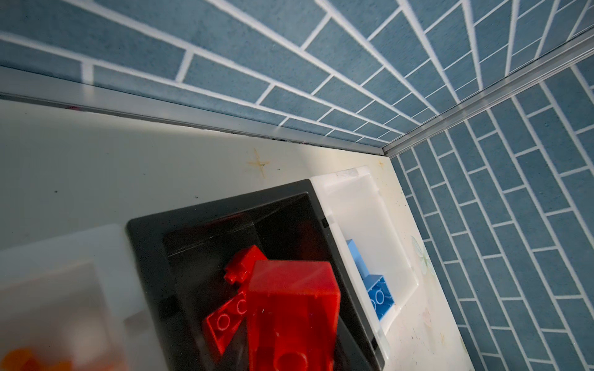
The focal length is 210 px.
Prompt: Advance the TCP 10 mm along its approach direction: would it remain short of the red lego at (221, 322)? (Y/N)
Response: Y

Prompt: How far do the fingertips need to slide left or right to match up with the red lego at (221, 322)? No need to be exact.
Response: 5 cm to the left

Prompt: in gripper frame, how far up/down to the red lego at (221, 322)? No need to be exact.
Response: 5 cm down

